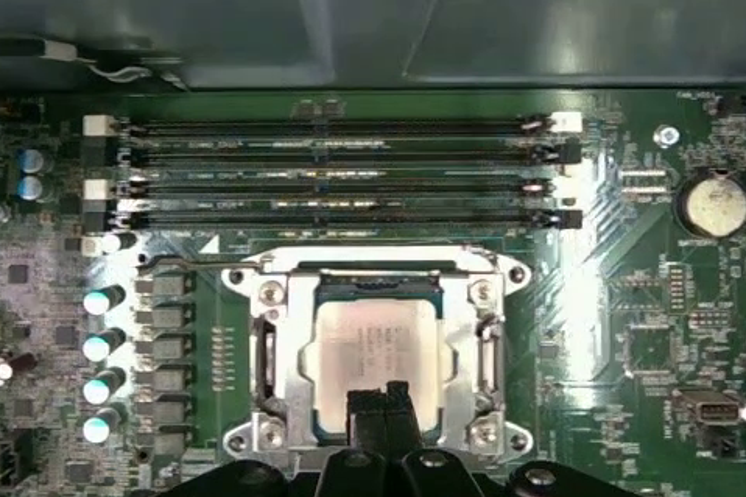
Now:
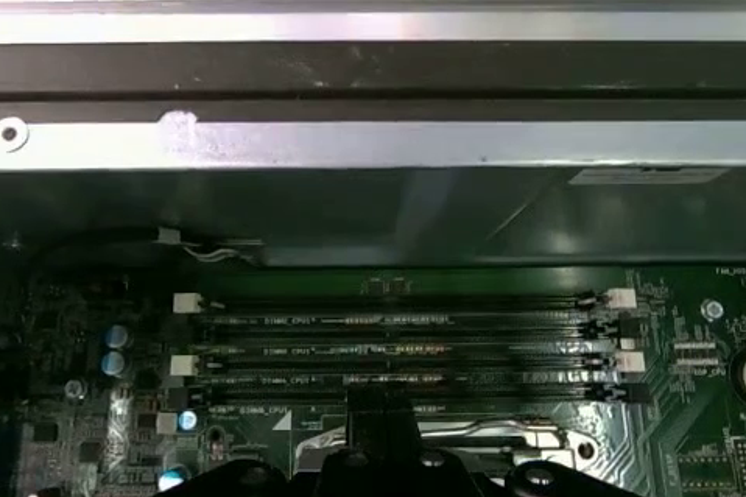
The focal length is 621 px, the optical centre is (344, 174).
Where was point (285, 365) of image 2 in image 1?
[211, 189]
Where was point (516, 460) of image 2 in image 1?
[444, 283]
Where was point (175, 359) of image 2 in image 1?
[88, 182]
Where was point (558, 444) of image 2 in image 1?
[489, 269]
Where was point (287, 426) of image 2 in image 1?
[214, 249]
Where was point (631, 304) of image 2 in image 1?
[577, 129]
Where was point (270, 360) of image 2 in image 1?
[194, 185]
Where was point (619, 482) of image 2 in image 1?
[547, 304]
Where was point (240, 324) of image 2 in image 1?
[162, 148]
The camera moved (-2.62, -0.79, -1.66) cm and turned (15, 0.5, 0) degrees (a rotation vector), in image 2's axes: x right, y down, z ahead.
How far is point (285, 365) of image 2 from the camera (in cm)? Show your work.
Same point in image 1: (211, 189)
Lens distortion: small
Corrected for the turn = (211, 189) rotated by (-15, -0.5, 0) degrees = (200, 357)
Shift in x = 200 - 285 = -85 px
Pixels from centre = 200 - 344 = -144 px
Depth = (focal length * move right - pixels from centre * move ahead) / shift = (621 * (-2.62) - (-144) * (-1.66)) / (-85) = (-1627.02 - 239.04) / (-85) = -1866.06 / (-85) = 22.0 cm
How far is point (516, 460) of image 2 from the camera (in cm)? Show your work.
Same point in image 1: (444, 283)
Lens distortion: small
Corrected for the turn = (444, 283) rotated by (-15, -0.5, 0) degrees = (447, 463)
Shift in x = 447 - 516 = -69 px
Pixels from centre = 447 - 344 = 103 px
Depth = (focal length * move right - pixels from centre * move ahead) / shift = (621 * (-2.62) - 103 * (-1.66)) / (-69) = (-1627.02 - (-170.98)) / (-69) = -1456.04 / (-69) = 21.1 cm
